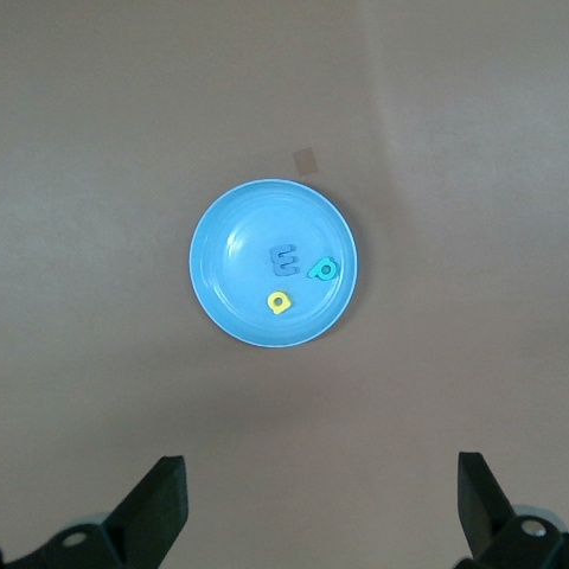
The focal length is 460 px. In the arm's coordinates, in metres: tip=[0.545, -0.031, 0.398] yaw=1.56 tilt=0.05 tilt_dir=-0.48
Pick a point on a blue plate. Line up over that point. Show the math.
Blue plate: pixel (274, 254)
Spot straight below the gripper: (351, 300)
Offset right in the picture ≈ -0.094 m
Offset up in the picture ≈ 0.055 m
Picture right, in the arm's axes = (cos(yaw), sin(yaw)) = (cos(1.56), sin(1.56)) = (0.011, 1.000)
Picture up, in the arm's axes = (-sin(yaw), cos(yaw)) = (-1.000, 0.011)
Move = offset right * picture right + offset up * picture up = -0.094 * (0.011, 1.000) + 0.055 * (-1.000, 0.011) = (-0.056, -0.093) m
New position = tip + move = (0.545, -0.031) + (-0.056, -0.093) = (0.489, -0.124) m
Length of the move = sqrt((-0.056)^2 + (-0.093)^2) = 0.109 m
Lined up before moving (within 0.02 m)? 0.109 >= 0.02, so no
